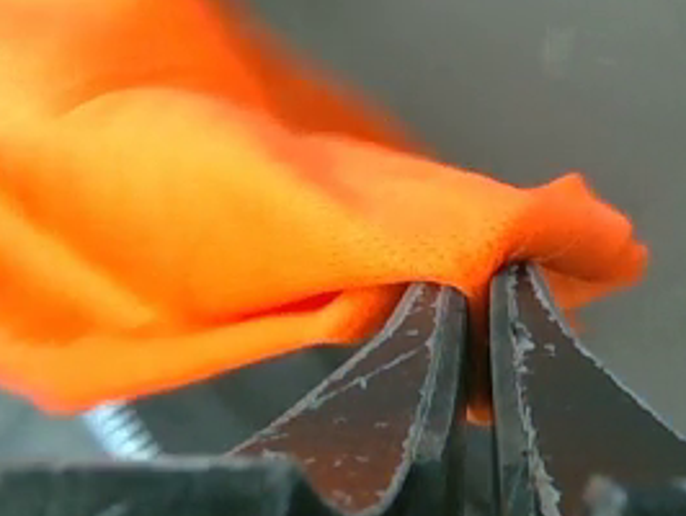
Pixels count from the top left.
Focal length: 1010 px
Seen from the camera, point (269, 42) lies at a depth of seven hundred forty-seven millimetres.
Of point (442, 89) and point (328, 450), nearest the camera position is point (328, 450).
In the real scene, point (442, 89) and point (486, 161) are separated by sixty-seven millimetres, point to point.
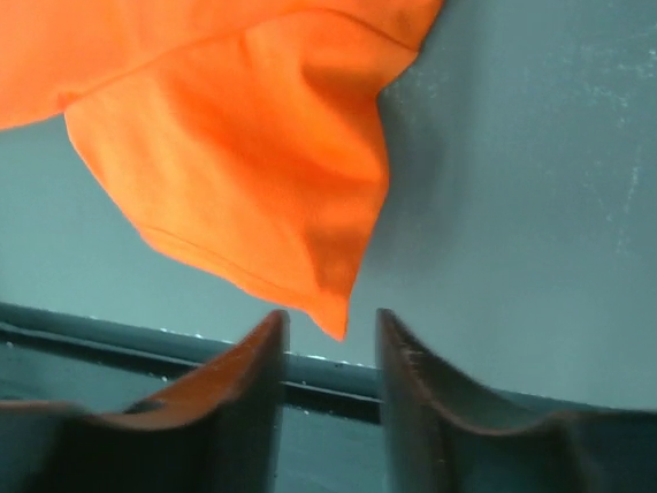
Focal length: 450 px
Seen from the camera, point (383, 39) lies at a depth of one hundred fifty-eight millimetres.
Of point (37, 239) and point (382, 32), nearest the camera position is point (382, 32).
In the real scene, point (382, 32) and point (383, 39) are separated by two millimetres, point to point.
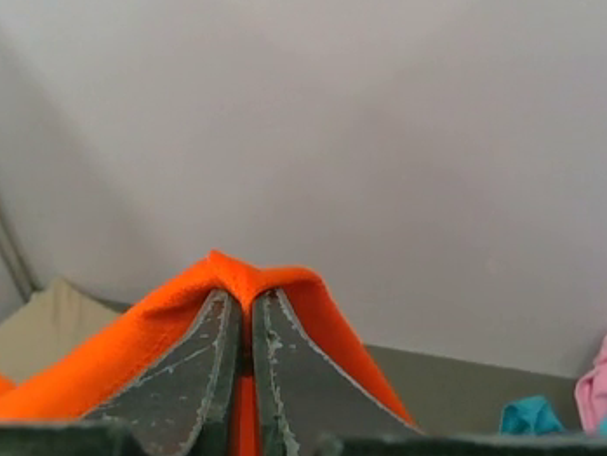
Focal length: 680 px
Seen from the camera, point (473, 84) lies at a depth of six hundred ninety-seven millimetres.
Of point (423, 148) and point (0, 228), nearest the camera position is point (423, 148).
In the real scene, point (0, 228) and point (473, 84) are separated by seven hundred ninety-eight millimetres, point to point.
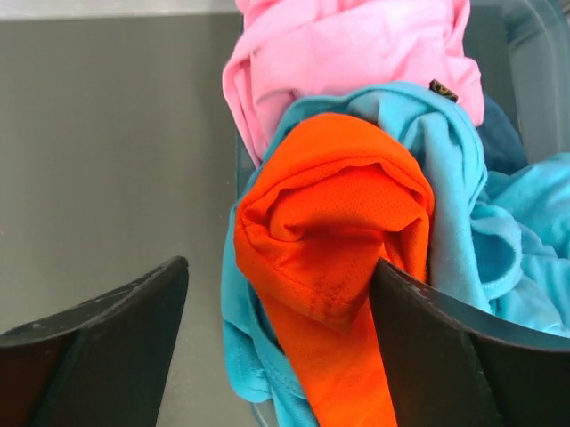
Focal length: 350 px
Seen from the camera, point (270, 329) lies at a depth of one hundred fifty-four millimetres.
Of point (326, 133) and point (110, 200), nearest the camera position is point (326, 133).
In the real scene, point (110, 200) and point (24, 128) are separated by eighty-five millimetres, point to point.
